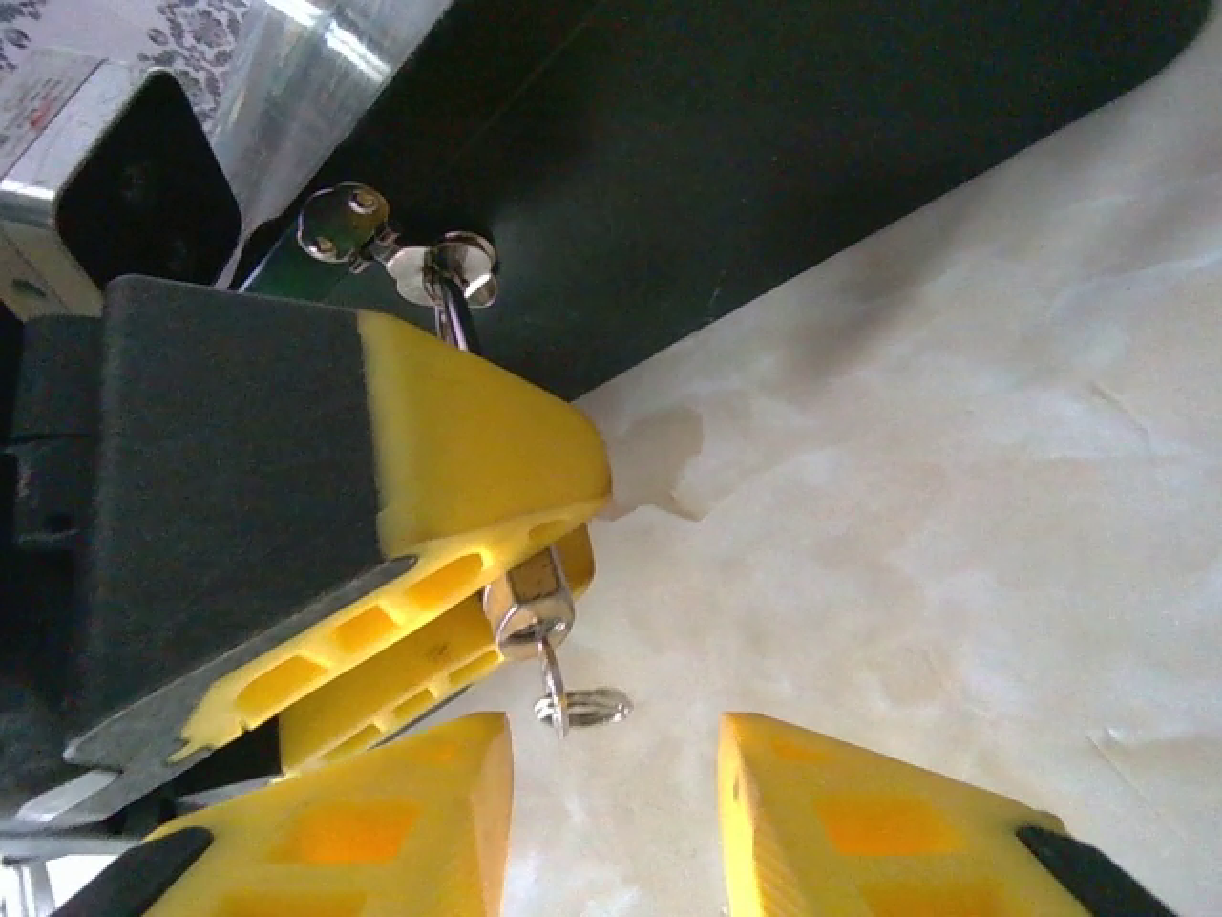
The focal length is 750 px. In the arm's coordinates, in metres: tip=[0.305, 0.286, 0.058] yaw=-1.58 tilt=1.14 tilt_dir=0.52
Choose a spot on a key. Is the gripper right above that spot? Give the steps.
Key: pixel (535, 618)
Going straight down, the gripper lands at: (826, 768)
Error right in the image ≈ -0.016 m
Error up in the image ≈ 0.020 m
Image right, in the arm's axes = (cos(yaw), sin(yaw)) = (cos(-1.58), sin(-1.58)) = (-0.009, -1.000)
Image up, in the arm's axes = (-sin(yaw), cos(yaw)) = (1.000, -0.009)
Move = error right × image right + error up × image up = -0.016 × (-0.009, -1.000) + 0.020 × (1.000, -0.009) = (0.020, 0.016) m
New position = tip + move = (0.305, 0.286) + (0.020, 0.016) = (0.325, 0.302) m
Distance to move = √(0.020² + 0.016²) = 0.026 m
Lined up (within 0.02 m)? 0.026 ≥ 0.02, so no
